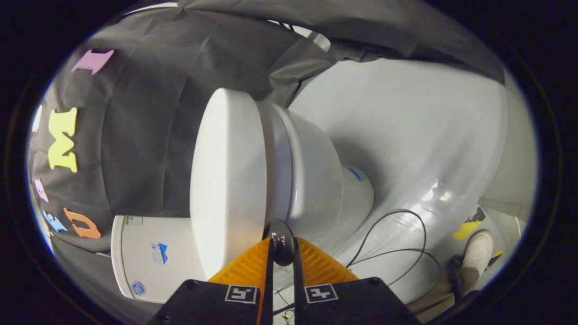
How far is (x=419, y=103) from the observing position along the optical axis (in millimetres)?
368

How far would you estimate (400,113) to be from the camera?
0.430 metres

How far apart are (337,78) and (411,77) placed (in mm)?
347

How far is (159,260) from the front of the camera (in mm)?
300

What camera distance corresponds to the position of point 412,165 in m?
0.384

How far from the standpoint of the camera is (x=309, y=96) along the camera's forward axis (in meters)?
0.765

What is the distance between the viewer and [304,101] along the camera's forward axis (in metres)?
0.790

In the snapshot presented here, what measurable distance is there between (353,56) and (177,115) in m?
0.925

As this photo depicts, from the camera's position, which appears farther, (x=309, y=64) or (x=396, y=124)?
(x=309, y=64)

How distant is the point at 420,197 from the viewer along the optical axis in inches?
13.58

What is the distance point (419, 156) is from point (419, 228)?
22.4 cm

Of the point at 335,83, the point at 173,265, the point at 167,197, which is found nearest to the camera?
the point at 173,265

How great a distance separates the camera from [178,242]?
1.327ft

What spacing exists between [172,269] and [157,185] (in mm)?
741

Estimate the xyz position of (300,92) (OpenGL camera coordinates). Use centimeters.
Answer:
(6.0, 42.4, -83.1)

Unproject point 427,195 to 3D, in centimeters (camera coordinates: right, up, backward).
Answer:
(36.2, -9.1, -32.8)

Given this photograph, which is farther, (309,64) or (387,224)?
(309,64)

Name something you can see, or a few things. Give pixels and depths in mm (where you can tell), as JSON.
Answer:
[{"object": "tank", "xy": [152, 255]}, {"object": "seat", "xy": [274, 164]}, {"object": "white floor", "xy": [408, 137], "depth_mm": 402}]
